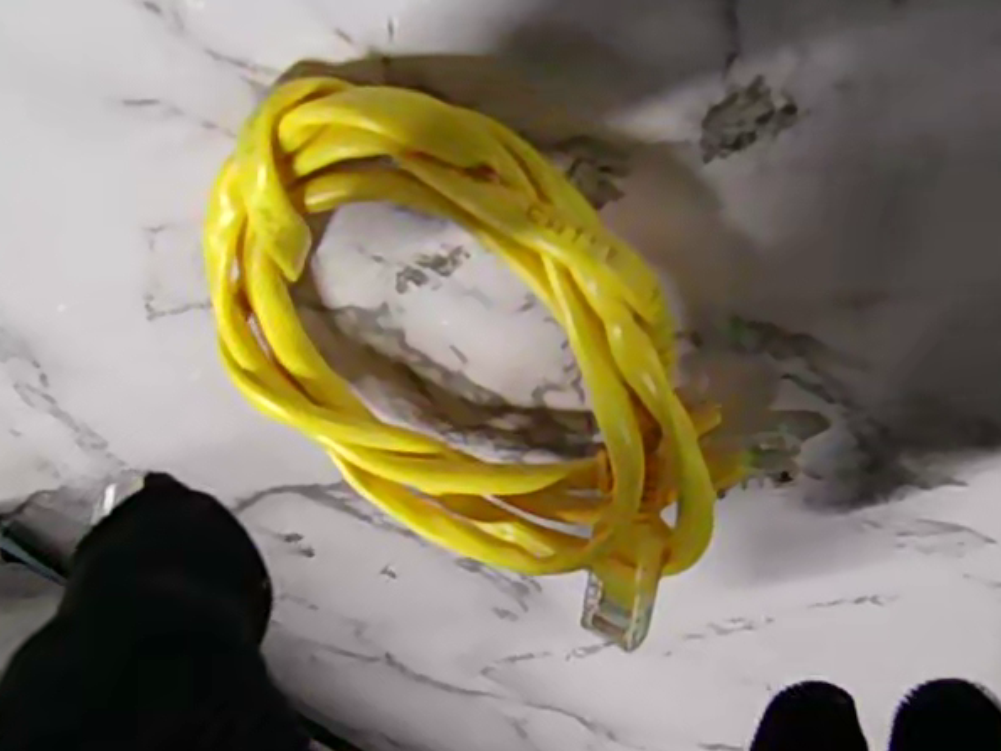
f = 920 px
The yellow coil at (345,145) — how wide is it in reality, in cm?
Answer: around 9.3 centimeters
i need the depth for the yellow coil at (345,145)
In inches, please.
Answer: around 4.9 inches
